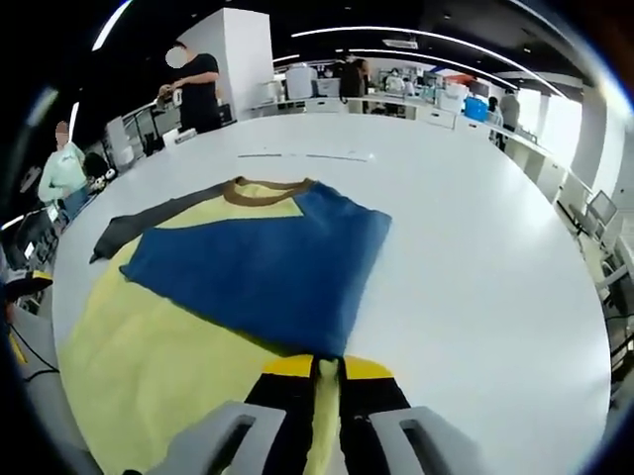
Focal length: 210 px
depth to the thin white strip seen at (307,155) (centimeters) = 36.3
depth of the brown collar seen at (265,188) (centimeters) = 26.7
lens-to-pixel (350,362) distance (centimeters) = 9.3
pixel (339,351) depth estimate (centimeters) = 11.5
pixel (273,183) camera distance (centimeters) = 27.5
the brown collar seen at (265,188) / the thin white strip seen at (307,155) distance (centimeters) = 14.5
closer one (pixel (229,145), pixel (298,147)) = pixel (298,147)
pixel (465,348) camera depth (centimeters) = 10.6
